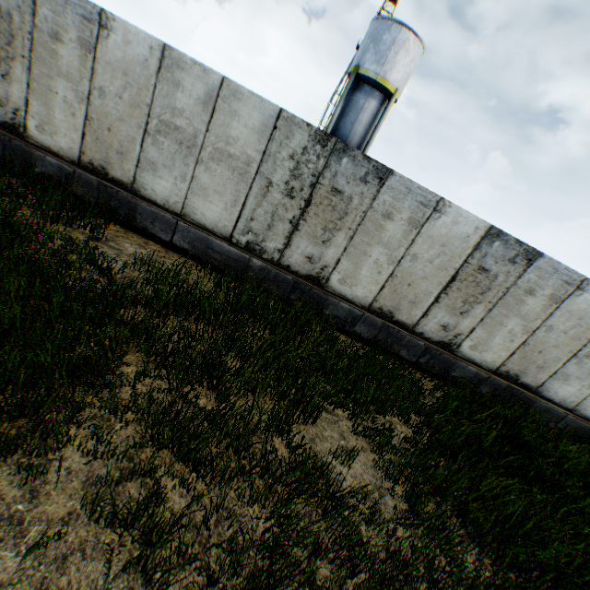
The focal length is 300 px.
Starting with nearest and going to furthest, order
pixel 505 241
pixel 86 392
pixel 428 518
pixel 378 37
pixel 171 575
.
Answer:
1. pixel 171 575
2. pixel 86 392
3. pixel 428 518
4. pixel 505 241
5. pixel 378 37

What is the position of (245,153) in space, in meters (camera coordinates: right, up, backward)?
(-1.02, 2.93, -6.10)

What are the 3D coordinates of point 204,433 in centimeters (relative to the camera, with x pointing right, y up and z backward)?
(-99, -151, -321)

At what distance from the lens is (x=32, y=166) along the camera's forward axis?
259 inches

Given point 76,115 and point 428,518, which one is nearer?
point 428,518

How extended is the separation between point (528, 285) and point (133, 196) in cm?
908

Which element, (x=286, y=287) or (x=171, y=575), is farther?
(x=286, y=287)

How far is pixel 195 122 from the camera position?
596 cm

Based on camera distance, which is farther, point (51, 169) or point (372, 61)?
point (372, 61)

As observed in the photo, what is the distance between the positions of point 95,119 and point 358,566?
8558 millimetres

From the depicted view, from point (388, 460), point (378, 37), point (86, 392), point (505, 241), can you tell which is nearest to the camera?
point (86, 392)

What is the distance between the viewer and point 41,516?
2.33 metres

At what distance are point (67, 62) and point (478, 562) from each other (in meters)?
10.5

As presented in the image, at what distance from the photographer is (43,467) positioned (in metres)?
2.59

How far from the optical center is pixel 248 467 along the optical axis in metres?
3.12

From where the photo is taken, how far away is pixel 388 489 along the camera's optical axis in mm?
4051

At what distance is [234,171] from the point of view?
6.25 meters

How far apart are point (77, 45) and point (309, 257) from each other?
6.07 m

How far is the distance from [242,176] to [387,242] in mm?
3452

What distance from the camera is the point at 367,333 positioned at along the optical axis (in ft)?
24.3

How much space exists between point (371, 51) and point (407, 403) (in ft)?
74.9

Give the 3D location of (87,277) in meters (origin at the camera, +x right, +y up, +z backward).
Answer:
(-3.48, 0.30, -4.93)

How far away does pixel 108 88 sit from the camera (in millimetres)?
5887
